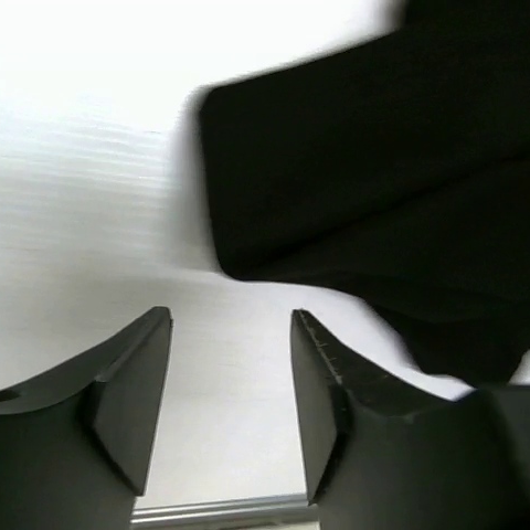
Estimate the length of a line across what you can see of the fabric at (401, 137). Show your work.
Real span ≈ 17.8 cm
Endpoints: (401, 27), (401, 337)
Apparent span = 337 − 27 = 310 px
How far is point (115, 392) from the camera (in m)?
0.090
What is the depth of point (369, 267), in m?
0.241
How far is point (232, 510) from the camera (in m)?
0.318
